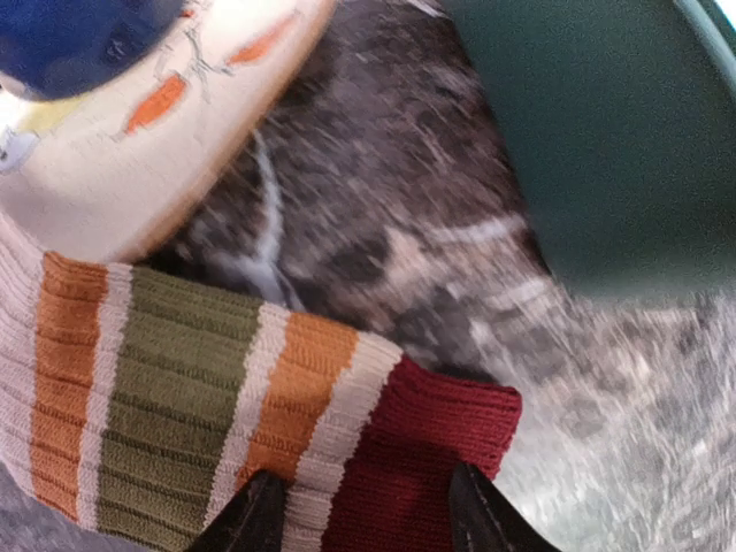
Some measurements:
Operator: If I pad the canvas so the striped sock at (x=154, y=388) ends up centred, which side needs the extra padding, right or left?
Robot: left
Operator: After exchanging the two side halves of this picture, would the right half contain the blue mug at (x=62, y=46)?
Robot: yes
